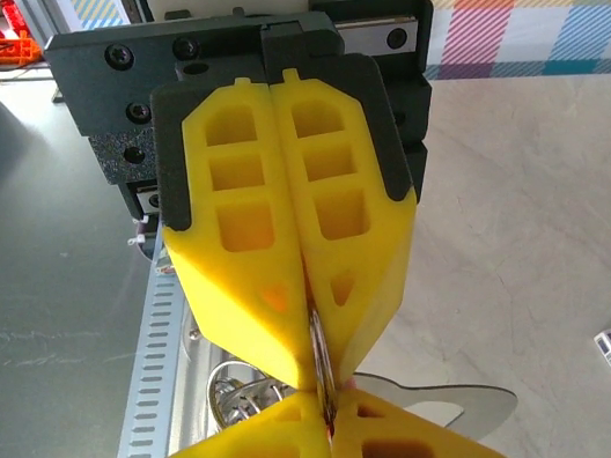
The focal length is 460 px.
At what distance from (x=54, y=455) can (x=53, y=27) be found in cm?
54.8

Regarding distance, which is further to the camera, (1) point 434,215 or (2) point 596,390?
(1) point 434,215

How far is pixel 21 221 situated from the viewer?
20.73 inches

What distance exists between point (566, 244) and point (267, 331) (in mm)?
502

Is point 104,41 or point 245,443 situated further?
point 104,41

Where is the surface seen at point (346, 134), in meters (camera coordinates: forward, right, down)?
(0.097, 0.009, -0.020)

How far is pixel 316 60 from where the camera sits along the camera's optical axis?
109mm

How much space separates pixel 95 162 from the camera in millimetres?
584

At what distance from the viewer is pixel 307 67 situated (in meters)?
0.107

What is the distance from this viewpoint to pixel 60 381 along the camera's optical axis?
41.2 centimetres

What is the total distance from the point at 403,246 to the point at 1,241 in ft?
1.807

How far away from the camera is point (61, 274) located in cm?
48.2

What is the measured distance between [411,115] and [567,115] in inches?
23.51

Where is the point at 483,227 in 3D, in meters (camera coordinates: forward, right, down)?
(0.505, 0.201, -0.002)

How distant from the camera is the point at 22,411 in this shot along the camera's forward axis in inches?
15.61

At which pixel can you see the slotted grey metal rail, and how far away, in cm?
(149, 361), 42.1 cm

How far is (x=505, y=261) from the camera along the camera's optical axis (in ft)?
1.561

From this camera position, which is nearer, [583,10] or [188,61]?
[188,61]

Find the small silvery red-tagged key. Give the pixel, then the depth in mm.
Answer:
(323, 367), 79 mm
